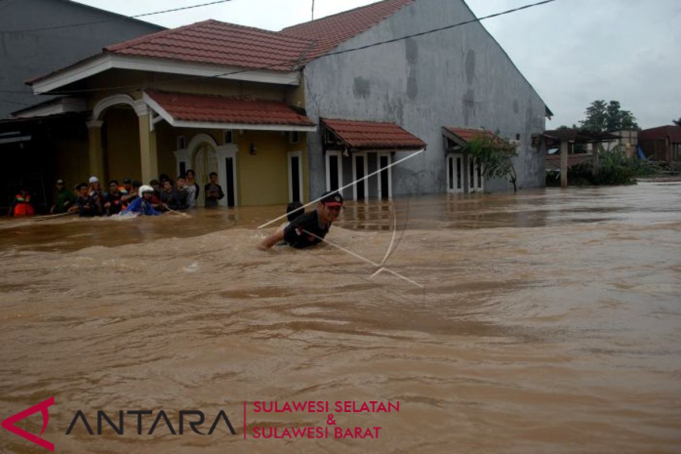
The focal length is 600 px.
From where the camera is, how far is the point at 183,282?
577 centimetres

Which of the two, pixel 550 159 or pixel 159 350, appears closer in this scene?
pixel 159 350

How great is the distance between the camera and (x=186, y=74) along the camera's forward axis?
1574 centimetres

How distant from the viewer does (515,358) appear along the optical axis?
3160 mm

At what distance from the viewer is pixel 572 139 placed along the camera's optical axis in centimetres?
2870

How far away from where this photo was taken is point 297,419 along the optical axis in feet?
8.30

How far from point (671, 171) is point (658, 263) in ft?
141

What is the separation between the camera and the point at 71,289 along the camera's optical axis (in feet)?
18.3

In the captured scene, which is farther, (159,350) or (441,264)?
(441,264)

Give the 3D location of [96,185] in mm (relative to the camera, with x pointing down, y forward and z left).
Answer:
(-1084, 15641, 6349)

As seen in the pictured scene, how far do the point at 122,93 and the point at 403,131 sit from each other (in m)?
9.61

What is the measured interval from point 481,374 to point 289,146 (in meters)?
16.2

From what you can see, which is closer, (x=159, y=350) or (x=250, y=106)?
(x=159, y=350)

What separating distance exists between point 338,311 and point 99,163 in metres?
15.8

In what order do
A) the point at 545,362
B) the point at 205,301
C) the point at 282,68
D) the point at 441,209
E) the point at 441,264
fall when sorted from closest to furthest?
the point at 545,362 → the point at 205,301 → the point at 441,264 → the point at 441,209 → the point at 282,68

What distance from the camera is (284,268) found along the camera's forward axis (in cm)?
645

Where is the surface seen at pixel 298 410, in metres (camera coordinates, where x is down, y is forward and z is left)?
(0.80, 2.62, 0.18)

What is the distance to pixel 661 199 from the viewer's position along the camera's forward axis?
1653 centimetres

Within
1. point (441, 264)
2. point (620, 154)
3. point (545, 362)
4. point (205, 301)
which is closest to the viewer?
point (545, 362)

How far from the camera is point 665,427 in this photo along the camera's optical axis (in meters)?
2.34

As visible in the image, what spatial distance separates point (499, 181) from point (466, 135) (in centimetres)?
462

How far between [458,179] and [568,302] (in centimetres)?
2160

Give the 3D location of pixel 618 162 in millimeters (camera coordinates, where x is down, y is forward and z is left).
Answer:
(-3458, 32312, -14915)
